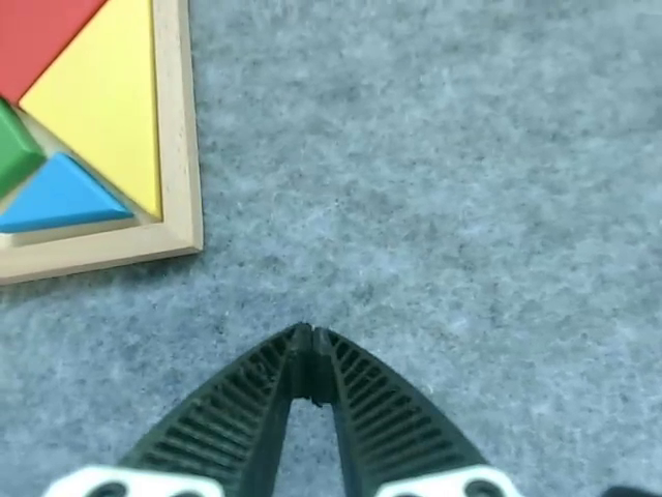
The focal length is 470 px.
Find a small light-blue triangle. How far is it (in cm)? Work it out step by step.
Position in the image: (63, 196)
Edges: (56, 153), (66, 226)
Size in pixels = √((66 - 56)² + (226 - 153)²) = 74 px
Real size ≈ 2.5 cm
Distance from the camera = focal length × real size / size in pixels = 470 × 2.5 / 74 = 15.9 cm
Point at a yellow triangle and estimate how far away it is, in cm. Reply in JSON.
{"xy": [95, 95], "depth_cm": 15.7}
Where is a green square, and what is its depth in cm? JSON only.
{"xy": [22, 154], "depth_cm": 15.5}
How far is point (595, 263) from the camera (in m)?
0.134
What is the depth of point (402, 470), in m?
0.080
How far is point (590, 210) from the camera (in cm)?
13.7
